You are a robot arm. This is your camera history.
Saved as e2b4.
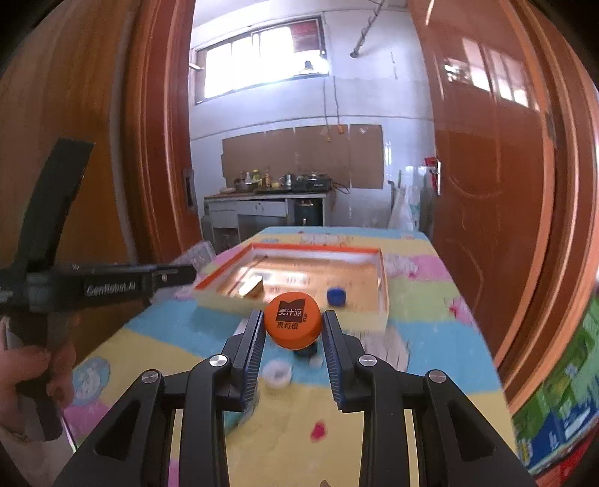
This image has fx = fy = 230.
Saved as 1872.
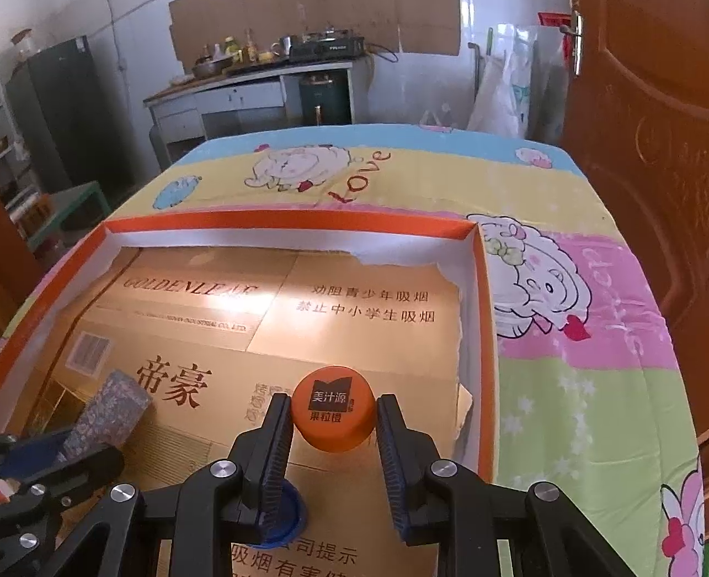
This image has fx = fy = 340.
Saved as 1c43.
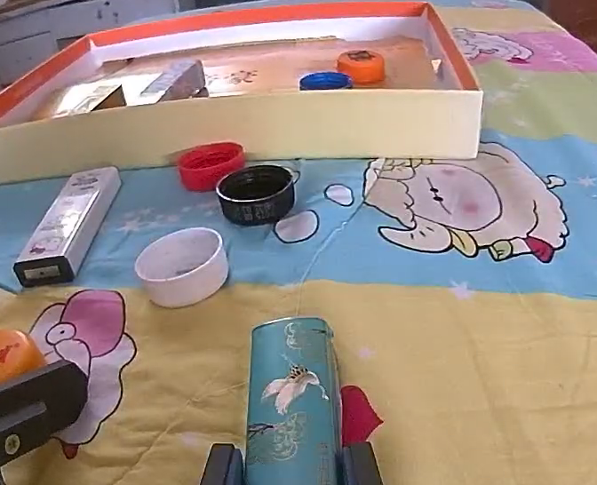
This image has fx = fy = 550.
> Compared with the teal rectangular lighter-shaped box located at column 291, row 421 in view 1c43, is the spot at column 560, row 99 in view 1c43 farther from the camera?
Yes.
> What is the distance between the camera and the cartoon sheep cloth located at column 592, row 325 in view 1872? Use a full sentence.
The cartoon sheep cloth located at column 592, row 325 in view 1872 is at a depth of 16.8 cm.
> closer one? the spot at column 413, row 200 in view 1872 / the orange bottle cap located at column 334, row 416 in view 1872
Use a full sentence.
In the depth comparison of the spot at column 413, row 200 in view 1872 and the orange bottle cap located at column 334, row 416 in view 1872, the closer one is the orange bottle cap located at column 334, row 416 in view 1872.
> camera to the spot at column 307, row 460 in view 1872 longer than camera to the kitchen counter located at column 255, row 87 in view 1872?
No.
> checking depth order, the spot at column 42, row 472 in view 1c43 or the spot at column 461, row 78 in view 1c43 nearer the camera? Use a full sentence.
Between the spot at column 42, row 472 in view 1c43 and the spot at column 461, row 78 in view 1c43, the one closer to the camera is the spot at column 42, row 472 in view 1c43.
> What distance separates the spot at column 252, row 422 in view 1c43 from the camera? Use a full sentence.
The spot at column 252, row 422 in view 1c43 has a depth from the camera of 12.5 cm.
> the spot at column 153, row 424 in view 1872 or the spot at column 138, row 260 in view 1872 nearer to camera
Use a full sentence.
Depth-wise, of the spot at column 153, row 424 in view 1872 and the spot at column 138, row 260 in view 1872, the nearer is the spot at column 153, row 424 in view 1872.
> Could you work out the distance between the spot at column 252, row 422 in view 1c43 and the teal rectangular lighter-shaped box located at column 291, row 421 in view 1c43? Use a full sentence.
The spot at column 252, row 422 in view 1c43 and the teal rectangular lighter-shaped box located at column 291, row 421 in view 1c43 are 1.1 cm apart.
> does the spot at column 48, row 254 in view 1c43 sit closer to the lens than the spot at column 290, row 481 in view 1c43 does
No.
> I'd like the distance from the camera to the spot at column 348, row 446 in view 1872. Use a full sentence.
The z-distance from the camera to the spot at column 348, row 446 in view 1872 is 10.7 cm.
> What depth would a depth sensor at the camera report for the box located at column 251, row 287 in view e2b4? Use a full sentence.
The depth of the box located at column 251, row 287 in view e2b4 is 37.3 cm.
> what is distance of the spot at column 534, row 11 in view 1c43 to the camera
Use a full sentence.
The photo places the spot at column 534, row 11 in view 1c43 at a depth of 55.9 cm.
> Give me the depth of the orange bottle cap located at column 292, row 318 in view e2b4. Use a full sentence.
The z-distance from the camera to the orange bottle cap located at column 292, row 318 in view e2b4 is 11.2 cm.
